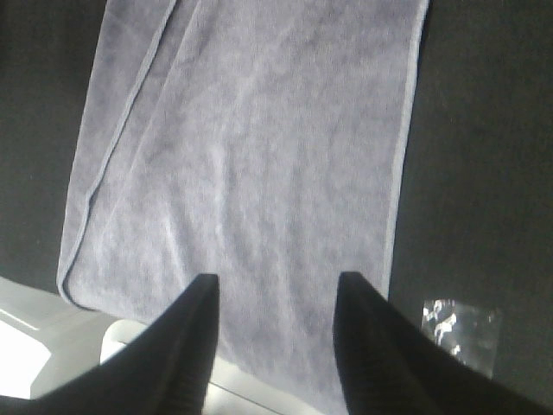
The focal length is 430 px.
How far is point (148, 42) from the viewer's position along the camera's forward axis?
0.335 metres

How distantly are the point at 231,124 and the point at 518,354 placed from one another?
238 millimetres

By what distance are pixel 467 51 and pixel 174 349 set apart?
24.2 centimetres

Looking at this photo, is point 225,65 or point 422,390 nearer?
point 422,390

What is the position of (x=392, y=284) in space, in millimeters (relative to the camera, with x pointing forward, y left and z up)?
(287, -77, -61)

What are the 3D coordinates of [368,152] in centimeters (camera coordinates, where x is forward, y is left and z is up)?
(27.9, -5.9, 2.6)

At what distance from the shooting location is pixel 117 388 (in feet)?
0.217

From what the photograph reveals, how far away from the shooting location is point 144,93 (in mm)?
344

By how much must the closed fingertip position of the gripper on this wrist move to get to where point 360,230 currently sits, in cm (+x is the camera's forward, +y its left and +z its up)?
(16.8, -5.6, 0.6)

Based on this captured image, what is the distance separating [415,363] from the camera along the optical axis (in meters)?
0.075

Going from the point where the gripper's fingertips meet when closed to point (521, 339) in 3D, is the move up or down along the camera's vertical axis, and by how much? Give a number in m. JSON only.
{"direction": "down", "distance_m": 0.056}

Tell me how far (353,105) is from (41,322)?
920 mm

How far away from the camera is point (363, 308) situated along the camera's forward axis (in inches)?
3.76

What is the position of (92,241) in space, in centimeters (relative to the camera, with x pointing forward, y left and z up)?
(38.7, 16.4, -4.4)

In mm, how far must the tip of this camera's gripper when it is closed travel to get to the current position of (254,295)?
212

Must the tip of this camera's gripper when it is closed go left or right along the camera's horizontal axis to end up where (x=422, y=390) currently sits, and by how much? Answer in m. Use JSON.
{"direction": "right", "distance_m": 0.022}

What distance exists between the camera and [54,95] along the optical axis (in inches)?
15.05

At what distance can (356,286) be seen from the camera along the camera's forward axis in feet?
0.350

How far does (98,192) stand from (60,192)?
0.153ft

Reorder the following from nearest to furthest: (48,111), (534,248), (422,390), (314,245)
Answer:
(422,390)
(534,248)
(314,245)
(48,111)

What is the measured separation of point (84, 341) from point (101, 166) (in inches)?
28.91

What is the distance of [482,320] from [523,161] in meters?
0.099

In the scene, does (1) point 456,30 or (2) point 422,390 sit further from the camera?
(1) point 456,30

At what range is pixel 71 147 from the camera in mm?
384

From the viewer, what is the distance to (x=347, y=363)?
106 millimetres

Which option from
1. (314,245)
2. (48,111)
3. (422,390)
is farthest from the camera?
(48,111)

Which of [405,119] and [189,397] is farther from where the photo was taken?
[405,119]
